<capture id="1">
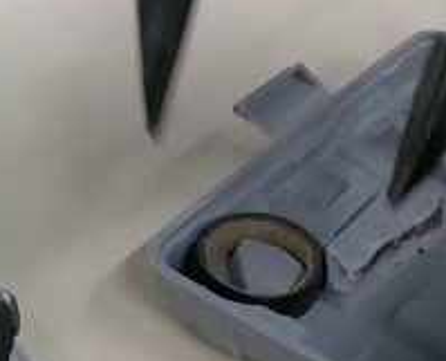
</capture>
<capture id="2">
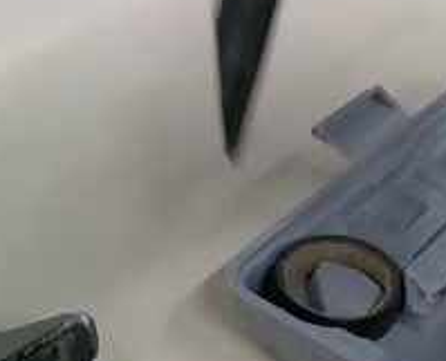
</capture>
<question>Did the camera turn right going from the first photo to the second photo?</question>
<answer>no</answer>
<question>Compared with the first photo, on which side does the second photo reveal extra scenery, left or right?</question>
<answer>left</answer>
